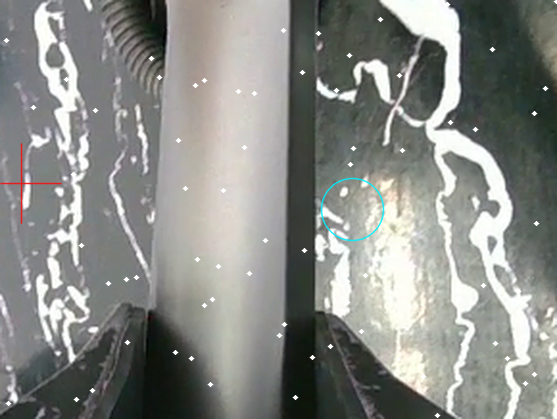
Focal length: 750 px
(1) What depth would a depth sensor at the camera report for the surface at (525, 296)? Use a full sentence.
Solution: Seen from the camera, the surface at (525, 296) lies at a depth of 17.6 cm.
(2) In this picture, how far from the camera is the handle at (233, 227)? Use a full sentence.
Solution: Judging by eye, the handle at (233, 227) is 13.1 cm from the camera.
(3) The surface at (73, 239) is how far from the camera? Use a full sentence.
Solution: The camera sees the surface at (73, 239) at a depth of 32.2 cm.
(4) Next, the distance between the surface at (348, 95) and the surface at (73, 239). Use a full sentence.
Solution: A string stretched from the surface at (348, 95) to the surface at (73, 239) would measure 16.8 cm.
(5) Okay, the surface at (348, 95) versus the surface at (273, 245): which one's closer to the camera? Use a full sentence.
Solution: When the surface at (348, 95) and the surface at (273, 245) are compared by distance to the camera, the closer is the surface at (273, 245).
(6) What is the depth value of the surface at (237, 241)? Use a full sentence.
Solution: The surface at (237, 241) lies at roughly 13.1 cm from the camera.
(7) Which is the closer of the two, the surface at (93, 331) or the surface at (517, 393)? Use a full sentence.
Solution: Between the surface at (93, 331) and the surface at (517, 393), the one that comes first in depth is the surface at (517, 393).
